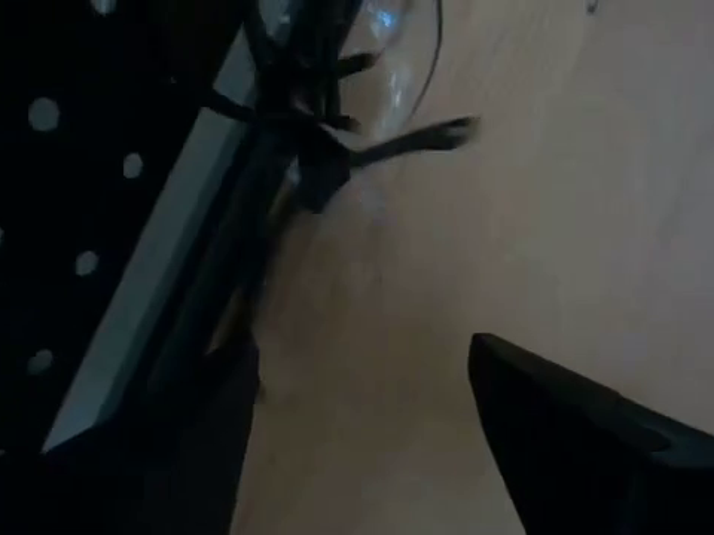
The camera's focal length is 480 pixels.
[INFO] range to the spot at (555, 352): 158 mm
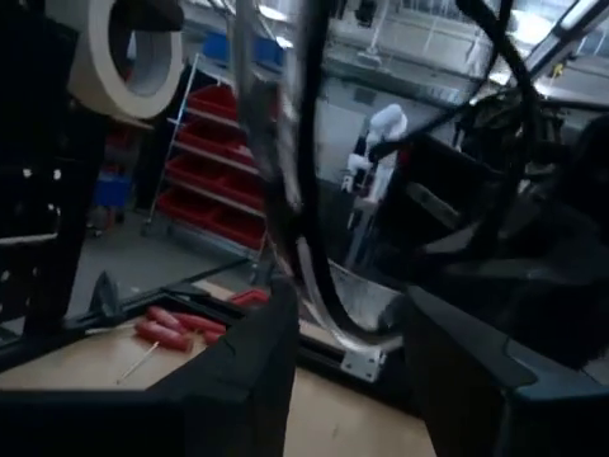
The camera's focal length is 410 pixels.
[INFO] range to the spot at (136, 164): 3644 mm
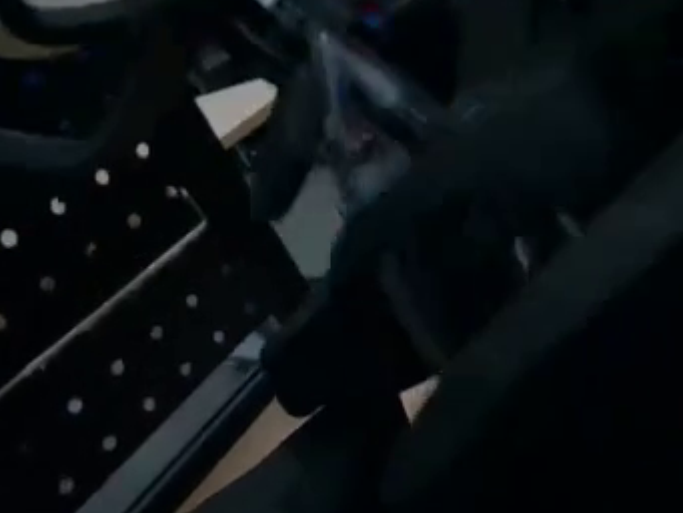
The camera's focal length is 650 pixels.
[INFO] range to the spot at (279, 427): 451 mm
